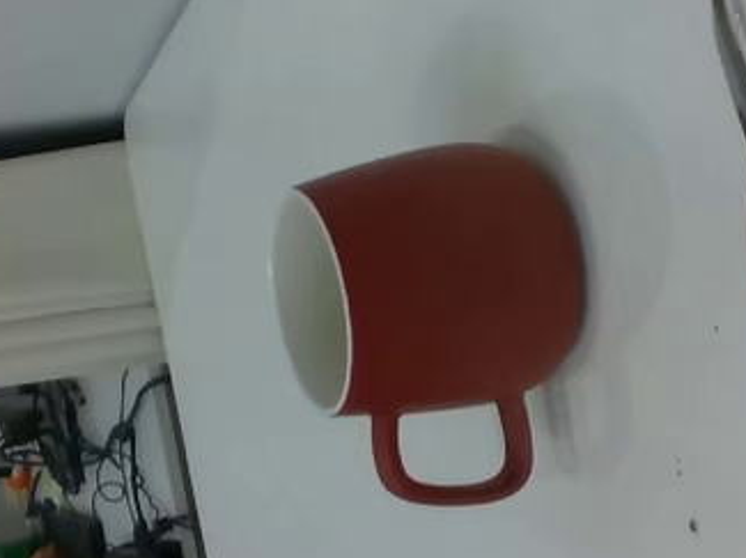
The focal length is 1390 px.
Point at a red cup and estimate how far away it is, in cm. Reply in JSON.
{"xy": [430, 281], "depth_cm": 44.0}
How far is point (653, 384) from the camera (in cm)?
44.0
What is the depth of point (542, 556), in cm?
53.2
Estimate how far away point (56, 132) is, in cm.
110.0
